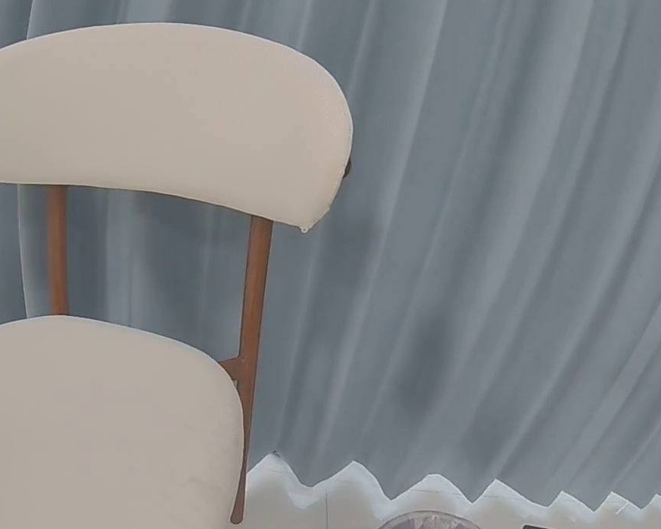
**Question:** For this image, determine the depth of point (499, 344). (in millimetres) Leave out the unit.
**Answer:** 769

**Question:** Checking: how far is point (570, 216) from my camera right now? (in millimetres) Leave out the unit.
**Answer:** 684

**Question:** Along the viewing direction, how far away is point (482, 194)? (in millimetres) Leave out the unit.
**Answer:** 646

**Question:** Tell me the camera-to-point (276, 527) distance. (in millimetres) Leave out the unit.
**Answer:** 680

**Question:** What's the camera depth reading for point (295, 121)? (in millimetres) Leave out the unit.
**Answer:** 386

